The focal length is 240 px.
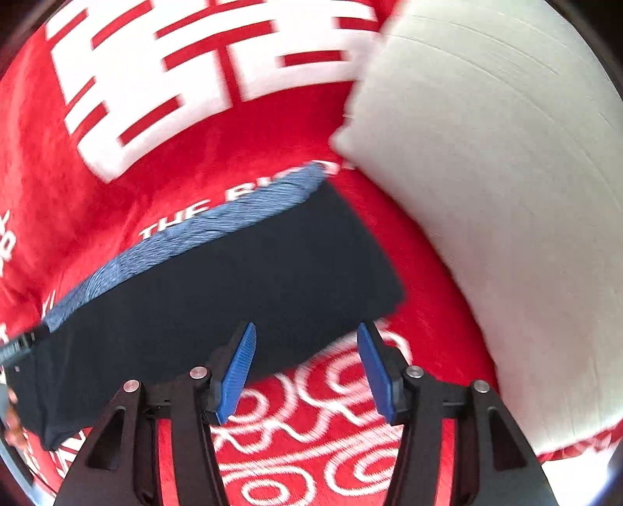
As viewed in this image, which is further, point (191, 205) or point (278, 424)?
point (191, 205)

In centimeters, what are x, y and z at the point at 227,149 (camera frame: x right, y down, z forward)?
(-9.1, -13.3, 24.3)

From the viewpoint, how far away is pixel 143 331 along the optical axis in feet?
0.555

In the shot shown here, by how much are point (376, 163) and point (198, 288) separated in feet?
0.606

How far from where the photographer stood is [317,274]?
168 millimetres

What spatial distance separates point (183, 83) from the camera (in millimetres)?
164

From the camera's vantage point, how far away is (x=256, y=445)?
13.6 centimetres

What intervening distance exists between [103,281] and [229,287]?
6.60 inches

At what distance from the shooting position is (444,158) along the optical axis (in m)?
0.127

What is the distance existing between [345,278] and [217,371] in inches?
4.28

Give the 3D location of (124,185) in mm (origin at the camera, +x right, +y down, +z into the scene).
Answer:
(-216, -94, 214)

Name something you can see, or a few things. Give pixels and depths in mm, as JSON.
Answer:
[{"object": "pale ribbed cushion", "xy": [506, 194], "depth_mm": 95}, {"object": "pants", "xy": [233, 280], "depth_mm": 176}]

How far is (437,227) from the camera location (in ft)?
0.524

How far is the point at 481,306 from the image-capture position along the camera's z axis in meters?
0.143

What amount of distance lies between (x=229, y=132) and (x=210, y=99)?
4.6 cm

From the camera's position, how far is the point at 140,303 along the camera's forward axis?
17.9 centimetres

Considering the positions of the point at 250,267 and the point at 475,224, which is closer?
the point at 475,224

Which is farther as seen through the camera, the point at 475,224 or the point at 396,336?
the point at 396,336
